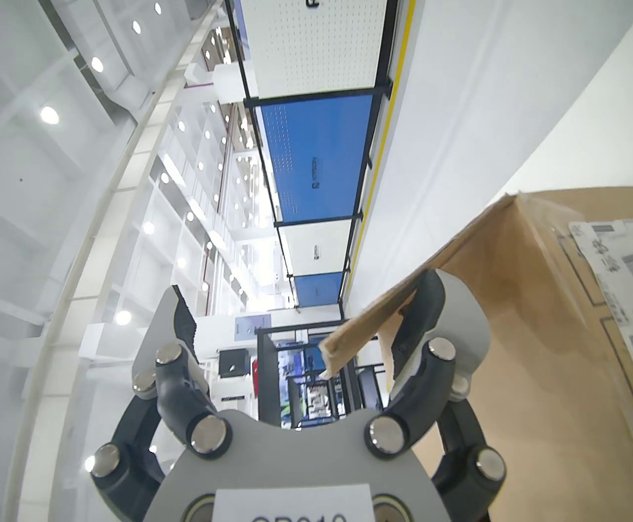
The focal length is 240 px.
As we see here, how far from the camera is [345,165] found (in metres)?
2.400

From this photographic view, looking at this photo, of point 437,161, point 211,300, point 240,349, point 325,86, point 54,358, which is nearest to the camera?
point 437,161

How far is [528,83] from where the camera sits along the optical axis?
0.726 metres

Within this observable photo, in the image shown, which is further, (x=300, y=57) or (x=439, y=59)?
(x=300, y=57)

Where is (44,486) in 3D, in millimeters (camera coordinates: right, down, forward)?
(-2948, 2464, 2516)

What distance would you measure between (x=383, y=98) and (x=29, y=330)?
5.241 meters

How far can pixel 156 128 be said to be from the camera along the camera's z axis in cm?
485.7

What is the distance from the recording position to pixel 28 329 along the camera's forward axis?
3239mm

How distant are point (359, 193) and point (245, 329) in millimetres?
3238

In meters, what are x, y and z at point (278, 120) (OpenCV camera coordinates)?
(-0.202, -1.273, 1.968)

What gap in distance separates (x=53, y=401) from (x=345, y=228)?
425.6 centimetres

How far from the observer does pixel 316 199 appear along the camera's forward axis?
2.708 meters

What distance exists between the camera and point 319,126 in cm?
203.1

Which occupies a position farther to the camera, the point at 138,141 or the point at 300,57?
the point at 138,141

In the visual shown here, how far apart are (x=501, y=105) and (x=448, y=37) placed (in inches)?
21.44

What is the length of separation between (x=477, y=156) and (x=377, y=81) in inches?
47.99

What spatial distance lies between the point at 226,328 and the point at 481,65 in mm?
4746

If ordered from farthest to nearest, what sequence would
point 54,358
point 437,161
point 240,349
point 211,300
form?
point 211,300 → point 240,349 → point 54,358 → point 437,161

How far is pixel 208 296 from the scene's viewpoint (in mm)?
6473

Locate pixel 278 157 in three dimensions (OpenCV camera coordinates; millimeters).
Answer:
(-226, -1067, 2250)

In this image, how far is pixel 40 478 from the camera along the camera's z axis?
8.354ft

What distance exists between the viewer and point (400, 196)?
1937mm

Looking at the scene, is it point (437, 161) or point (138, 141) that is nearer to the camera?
point (437, 161)
